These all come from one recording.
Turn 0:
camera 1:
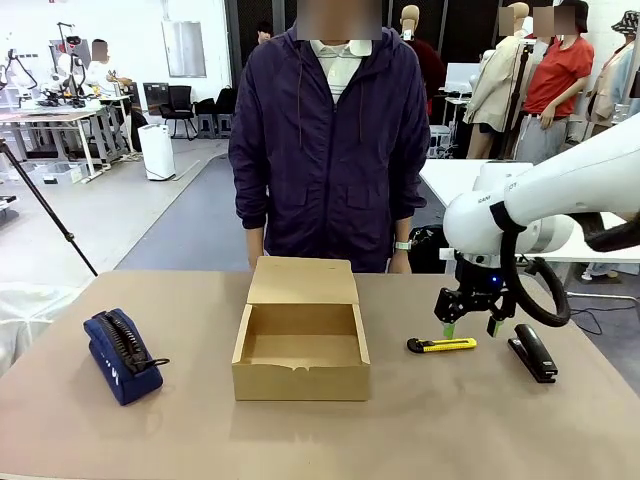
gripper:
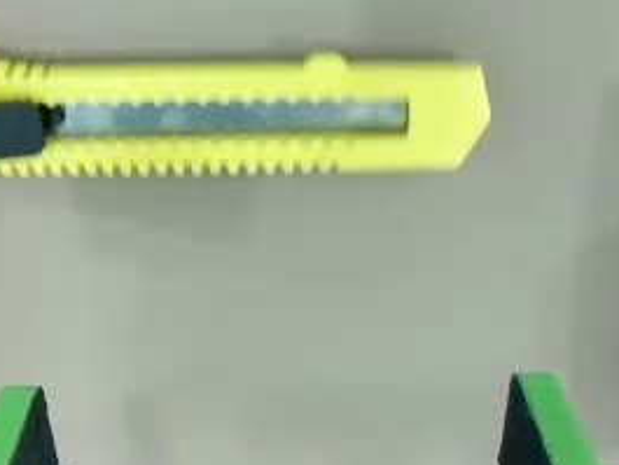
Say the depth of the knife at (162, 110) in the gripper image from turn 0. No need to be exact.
I'd estimate 180 mm.
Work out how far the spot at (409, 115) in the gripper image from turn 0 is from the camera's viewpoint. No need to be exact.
About 180 mm.
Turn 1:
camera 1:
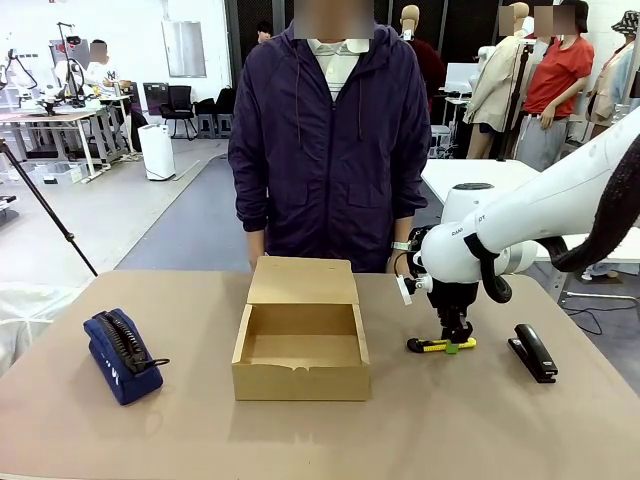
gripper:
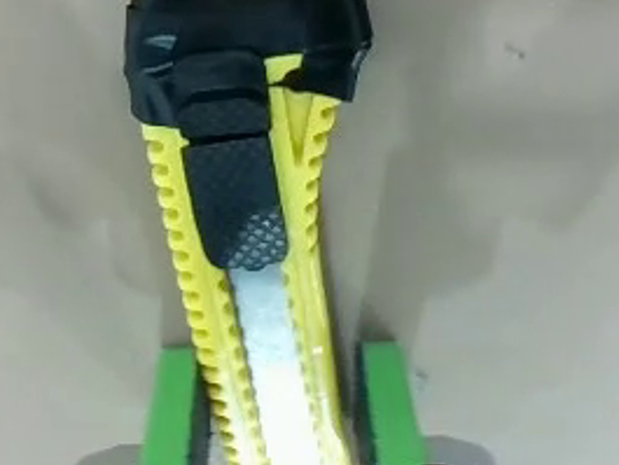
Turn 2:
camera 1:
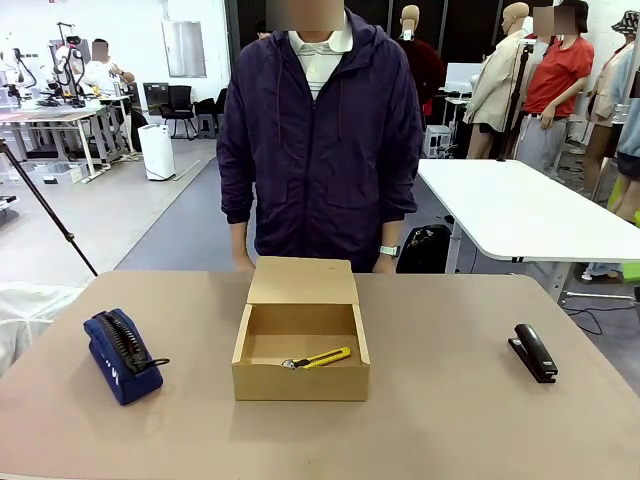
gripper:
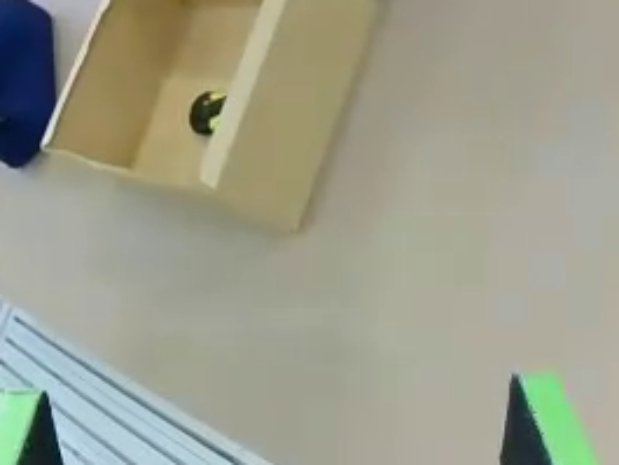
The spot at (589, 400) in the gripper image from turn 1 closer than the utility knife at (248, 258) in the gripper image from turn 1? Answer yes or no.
No
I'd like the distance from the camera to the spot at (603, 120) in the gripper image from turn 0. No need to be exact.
Depth: 189 mm.
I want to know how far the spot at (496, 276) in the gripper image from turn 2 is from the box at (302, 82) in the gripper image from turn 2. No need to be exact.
Roughly 190 mm in a straight line.
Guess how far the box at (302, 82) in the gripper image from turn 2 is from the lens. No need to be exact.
567 mm, roughly.
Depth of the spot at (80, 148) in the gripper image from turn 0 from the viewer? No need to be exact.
About 181 mm.
